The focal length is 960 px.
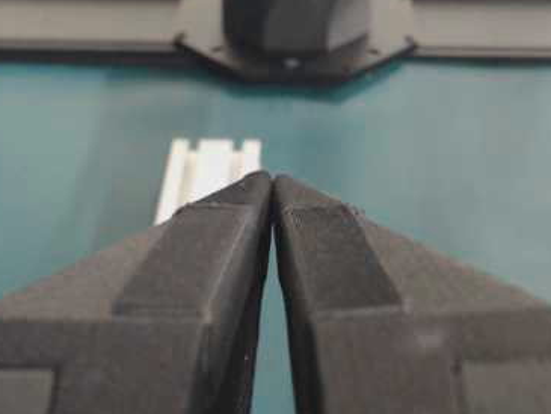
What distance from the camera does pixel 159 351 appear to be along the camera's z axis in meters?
0.09

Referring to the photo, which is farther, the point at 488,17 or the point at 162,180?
the point at 488,17

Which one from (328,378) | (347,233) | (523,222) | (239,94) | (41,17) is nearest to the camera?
(328,378)

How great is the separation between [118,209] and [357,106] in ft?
0.69

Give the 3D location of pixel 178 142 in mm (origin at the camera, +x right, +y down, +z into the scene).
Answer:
(-66, -44, 654)

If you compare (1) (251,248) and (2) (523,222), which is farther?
(2) (523,222)

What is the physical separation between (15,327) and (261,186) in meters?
0.06

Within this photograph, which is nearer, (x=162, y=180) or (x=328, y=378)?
(x=328, y=378)

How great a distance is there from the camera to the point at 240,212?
0.14m

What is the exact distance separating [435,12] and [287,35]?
7.56 inches

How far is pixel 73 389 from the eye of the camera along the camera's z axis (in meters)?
0.09

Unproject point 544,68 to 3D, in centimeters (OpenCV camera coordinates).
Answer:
(21.8, -11.2, 76.9)

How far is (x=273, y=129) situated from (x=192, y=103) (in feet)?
0.23

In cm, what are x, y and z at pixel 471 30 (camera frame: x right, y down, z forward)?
(17.2, -15.4, 83.0)

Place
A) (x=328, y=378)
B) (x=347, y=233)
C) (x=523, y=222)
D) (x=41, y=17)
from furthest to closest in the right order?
1. (x=41, y=17)
2. (x=523, y=222)
3. (x=347, y=233)
4. (x=328, y=378)

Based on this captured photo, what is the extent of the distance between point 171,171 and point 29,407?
541mm

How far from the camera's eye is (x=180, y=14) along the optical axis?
819 mm

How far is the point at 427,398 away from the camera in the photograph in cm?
8.9

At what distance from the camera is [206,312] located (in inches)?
4.01

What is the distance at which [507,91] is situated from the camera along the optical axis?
2.417ft

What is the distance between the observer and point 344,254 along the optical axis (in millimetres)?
117

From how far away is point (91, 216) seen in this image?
0.60 m

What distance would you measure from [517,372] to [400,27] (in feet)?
2.41
